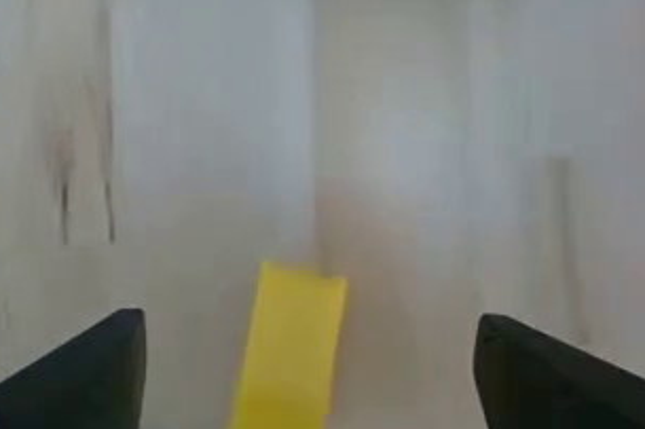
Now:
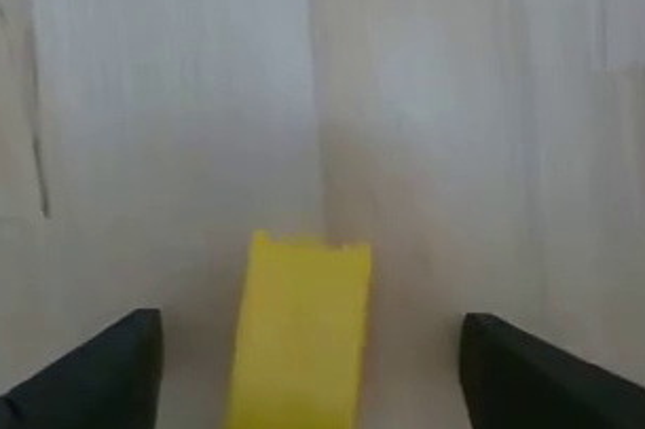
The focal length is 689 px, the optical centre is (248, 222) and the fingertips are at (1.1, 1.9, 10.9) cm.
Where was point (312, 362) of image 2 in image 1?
[300, 359]
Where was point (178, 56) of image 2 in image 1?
[214, 130]
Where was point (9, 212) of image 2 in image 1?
[84, 237]
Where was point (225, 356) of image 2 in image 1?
[238, 351]
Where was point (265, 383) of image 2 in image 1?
[266, 373]
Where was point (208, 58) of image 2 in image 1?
[235, 133]
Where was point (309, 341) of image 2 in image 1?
[298, 340]
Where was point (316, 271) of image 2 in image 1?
[307, 294]
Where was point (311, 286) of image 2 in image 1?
[303, 304]
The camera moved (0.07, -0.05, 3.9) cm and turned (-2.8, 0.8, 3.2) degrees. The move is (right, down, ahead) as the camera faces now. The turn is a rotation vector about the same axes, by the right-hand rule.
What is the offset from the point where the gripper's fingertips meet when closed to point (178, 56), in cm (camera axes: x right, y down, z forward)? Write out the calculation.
In image 1: (214, 130)
Lens distortion: small
With the camera's turn undone = (214, 130) rotated by (2.8, -0.8, -3.2) degrees = (198, 98)
Disparity in y = 98 - 56 = 42 px
Pixels from centre = 98 - 222 = -124 px
Depth = (focal length * move down - pixels from centre * move ahead) / disparity = (689 * (-0.05) - (-124) * 3.9) / 42 = (-34.45 - (-483.6)) / 42 = 449.15 / 42 = 10.7 cm
Right of the camera = (x - centre x) * depth / focal length = (178 - 248) * 10.7 / 689 = -1.1 cm
Down from the camera = (y - centre y) * depth / focal length = (56 - 222) * 10.7 / 689 = -2.6 cm
Offset = (right, down, depth) - fingertips = (-1.1, -2.6, 10.7) - (1.1, 1.9, 10.9) = (-2.2, -4.5, -0.2) cm
Between the fingers? no
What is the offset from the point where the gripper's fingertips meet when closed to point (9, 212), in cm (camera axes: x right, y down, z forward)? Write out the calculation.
In image 1: (84, 237)
Lens distortion: small
With the camera's turn undone = (84, 237) rotated by (2.8, -0.8, -3.2) degrees = (74, 213)
Disparity in x = 74 - 9 = 65 px
Pixels from centre = 74 - 248 = -174 px
Depth = (focal length * move right - pixels from centre * move ahead) / disparity = (689 * 0.07 - (-174) * 3.9) / 65 = (48.23 - (-678.6)) / 65 = 726.83 / 65 = 11.2 cm
Right of the camera = (x - centre x) * depth / focal length = (9 - 248) * 11.2 / 689 = -3.9 cm
Down from the camera = (y - centre y) * depth / focal length = (212 - 222) * 11.2 / 689 = -0.2 cm
Offset = (right, down, depth) - fingertips = (-3.9, -0.2, 11.2) - (1.1, 1.9, 10.9) = (-5.0, -2.1, 0.3) cm
Between the fingers? maybe
